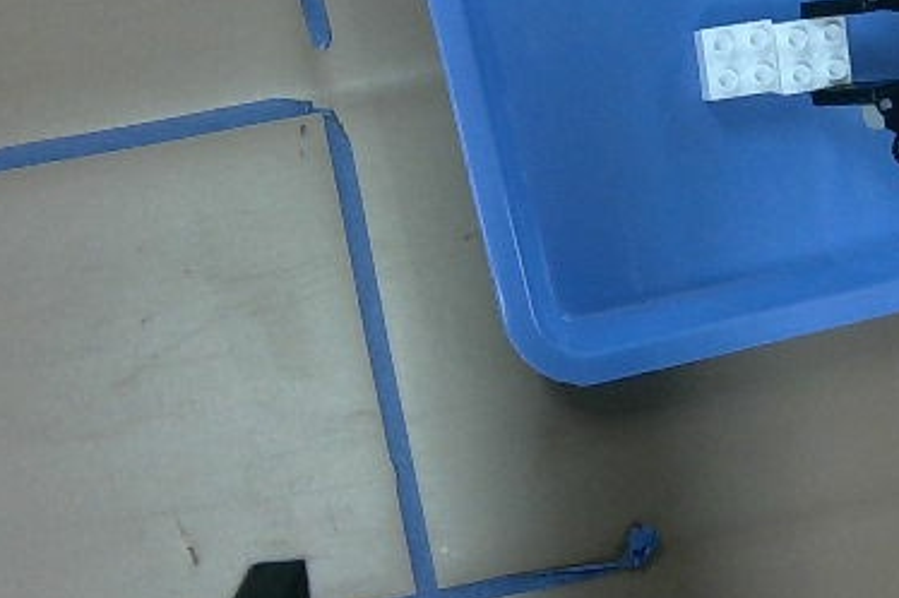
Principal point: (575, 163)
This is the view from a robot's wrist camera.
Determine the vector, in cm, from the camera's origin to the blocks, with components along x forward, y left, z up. (49.7, -8.8, 4.7)
